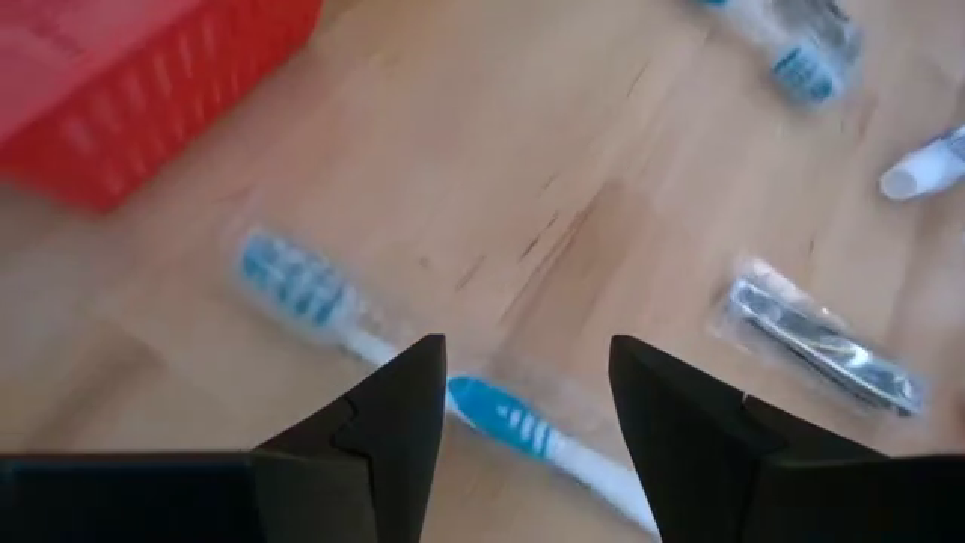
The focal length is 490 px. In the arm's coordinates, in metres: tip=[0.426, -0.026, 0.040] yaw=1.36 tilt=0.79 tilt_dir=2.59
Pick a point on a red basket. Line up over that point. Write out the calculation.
Red basket: pixel (125, 70)
Spot straight below the gripper: (485, 384)
Offset right in the image ≈ -0.086 m
Offset up in the image ≈ 0.046 m
Image right, in the arm's axes = (cos(yaw), sin(yaw)) = (cos(1.36), sin(1.36)) = (0.209, 0.978)
Image up, in the arm's axes = (-sin(yaw), cos(yaw)) = (-0.978, 0.209)
Move = offset right * image right + offset up * image up = -0.086 * (0.209, 0.978) + 0.046 * (-0.978, 0.209) = (-0.063, -0.074) m
Goal = tip + move = (0.426, -0.026) + (-0.063, -0.074) = (0.363, -0.100) m
Length of the move = sqrt((-0.063)^2 + (-0.074)^2) = 0.097 m
Already lined up (within 0.02 m)? 0.097 >= 0.02, so no
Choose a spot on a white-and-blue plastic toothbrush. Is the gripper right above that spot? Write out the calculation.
White-and-blue plastic toothbrush: pixel (293, 284)
Spot straight below the gripper: (485, 384)
Offset right in the image ≈ -0.054 m
Offset up in the image ≈ 0.021 m
Image right, in the arm's axes = (cos(yaw), sin(yaw)) = (cos(1.36), sin(1.36)) = (0.209, 0.978)
Image up, in the arm's axes = (-sin(yaw), cos(yaw)) = (-0.978, 0.209)
Move = offset right * image right + offset up * image up = -0.054 * (0.209, 0.978) + 0.021 * (-0.978, 0.209) = (-0.032, -0.048) m
Goal = tip + move = (0.426, -0.026) + (-0.032, -0.048) = (0.394, -0.074) m
Length of the move = sqrt((-0.032)^2 + (-0.048)^2) = 0.058 m
Lined up (within 0.02 m)? 0.058 >= 0.02, so no
